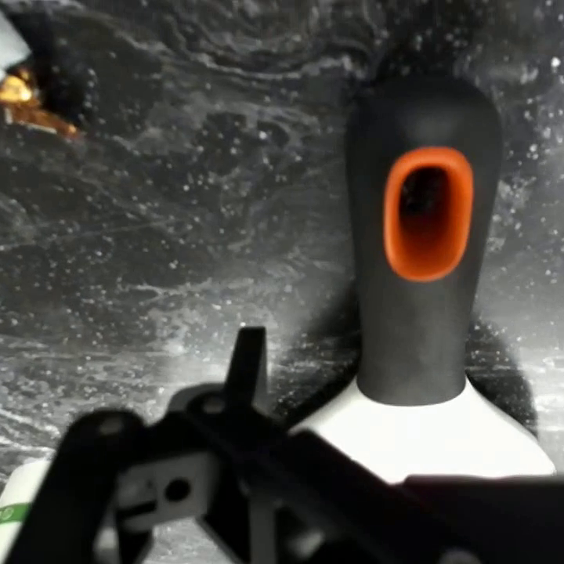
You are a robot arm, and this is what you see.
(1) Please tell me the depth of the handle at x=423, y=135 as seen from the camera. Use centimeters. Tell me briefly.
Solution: The estimated depth of the handle at x=423, y=135 from the camera is 12.4 centimeters.
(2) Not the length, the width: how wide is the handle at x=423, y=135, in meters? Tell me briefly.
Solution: The estimated width of the handle at x=423, y=135 is 0.034 meters.
